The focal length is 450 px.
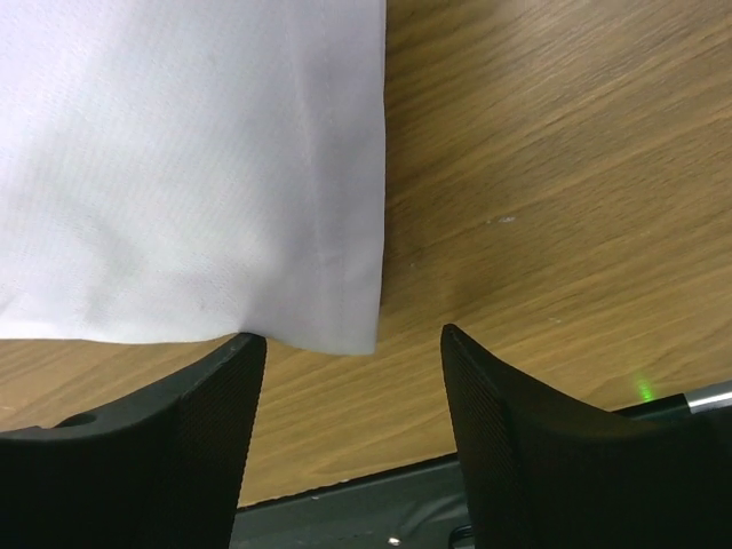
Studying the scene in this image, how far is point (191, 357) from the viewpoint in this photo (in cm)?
17.2

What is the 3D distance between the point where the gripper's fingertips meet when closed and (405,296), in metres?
0.022

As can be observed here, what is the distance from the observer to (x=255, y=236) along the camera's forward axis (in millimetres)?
129

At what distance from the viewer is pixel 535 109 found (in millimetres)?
103

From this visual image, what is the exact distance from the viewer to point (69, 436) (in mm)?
62

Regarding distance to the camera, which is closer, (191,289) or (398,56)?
(398,56)

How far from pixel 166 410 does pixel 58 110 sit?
0.076 meters

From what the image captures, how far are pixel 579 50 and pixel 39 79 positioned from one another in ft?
0.388

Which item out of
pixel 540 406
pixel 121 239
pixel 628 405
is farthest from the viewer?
pixel 628 405

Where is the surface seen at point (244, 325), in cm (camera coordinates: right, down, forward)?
(-4.4, 1.7, 15.7)

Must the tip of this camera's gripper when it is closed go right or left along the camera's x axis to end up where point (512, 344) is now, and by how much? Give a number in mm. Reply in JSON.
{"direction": "right", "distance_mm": 59}

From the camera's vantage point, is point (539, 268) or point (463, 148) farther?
point (539, 268)

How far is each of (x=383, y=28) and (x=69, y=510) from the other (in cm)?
9.8

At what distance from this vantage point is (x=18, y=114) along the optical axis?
10.5cm

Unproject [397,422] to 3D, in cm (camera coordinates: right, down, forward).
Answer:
(1.3, 6.6, 20.4)

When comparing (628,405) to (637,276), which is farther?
(628,405)

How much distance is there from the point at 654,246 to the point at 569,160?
0.043m

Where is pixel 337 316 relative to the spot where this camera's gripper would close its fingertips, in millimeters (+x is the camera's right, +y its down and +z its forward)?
(-5, -6, 4)

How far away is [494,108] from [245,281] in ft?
0.290

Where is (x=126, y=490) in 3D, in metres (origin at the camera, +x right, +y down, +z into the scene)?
(-0.037, 0.032, 0.067)

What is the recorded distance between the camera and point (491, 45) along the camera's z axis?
94 mm

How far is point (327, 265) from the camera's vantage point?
0.450 feet

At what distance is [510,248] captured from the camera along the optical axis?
0.132 m

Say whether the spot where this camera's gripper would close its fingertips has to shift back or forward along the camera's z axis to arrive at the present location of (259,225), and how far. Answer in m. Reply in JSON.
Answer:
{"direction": "back", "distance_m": 0.023}

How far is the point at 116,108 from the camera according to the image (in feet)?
0.338

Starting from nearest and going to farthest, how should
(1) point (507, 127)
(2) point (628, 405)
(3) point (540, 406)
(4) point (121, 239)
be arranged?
(3) point (540, 406) → (1) point (507, 127) → (4) point (121, 239) → (2) point (628, 405)

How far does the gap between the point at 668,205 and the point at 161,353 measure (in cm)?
17.5
